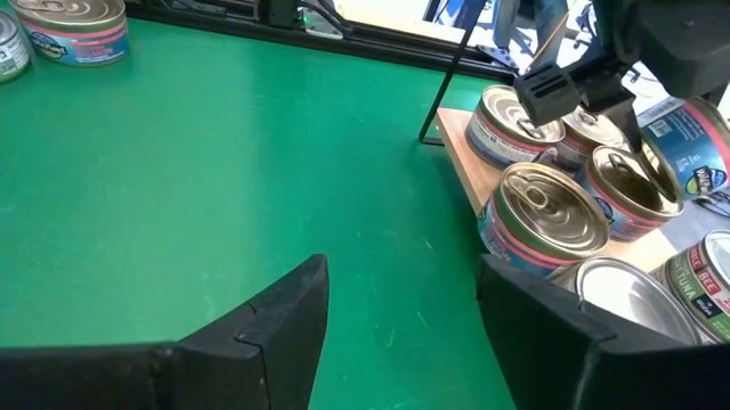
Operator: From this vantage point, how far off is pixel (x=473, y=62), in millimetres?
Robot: It's about 572 millimetres away.
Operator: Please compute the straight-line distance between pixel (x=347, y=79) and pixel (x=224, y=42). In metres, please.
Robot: Close to 0.156 metres.
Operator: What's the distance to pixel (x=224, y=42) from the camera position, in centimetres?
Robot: I'd say 44.9 centimetres.
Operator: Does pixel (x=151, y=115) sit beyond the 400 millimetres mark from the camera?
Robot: no
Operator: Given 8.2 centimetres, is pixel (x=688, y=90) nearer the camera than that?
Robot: no
